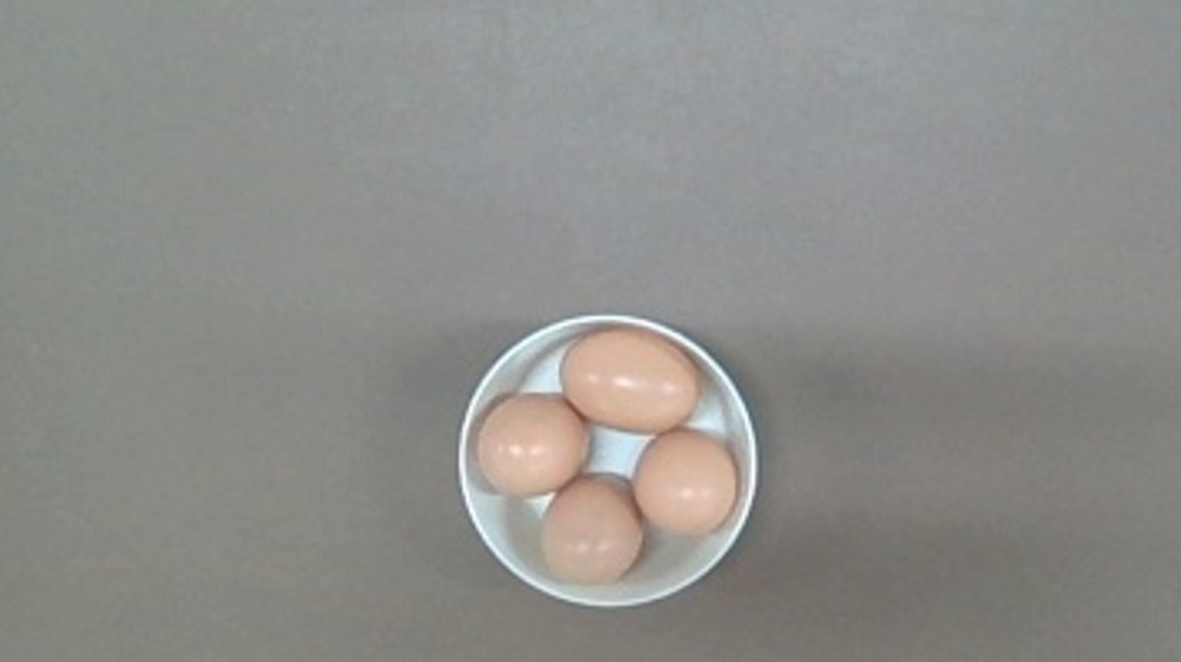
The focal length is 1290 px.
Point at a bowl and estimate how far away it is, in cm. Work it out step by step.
Pixel: (703, 550)
Edges: (457, 460), (756, 460)
Size in the image = 756 - 457 = 299 px
Real size ≈ 12.2 cm
Depth = focal length × real size / size in the image = 1290 × 12.2 / 299 = 52.6 cm
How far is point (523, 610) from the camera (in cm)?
57.2
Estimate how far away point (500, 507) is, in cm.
53.0
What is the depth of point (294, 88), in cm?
54.4
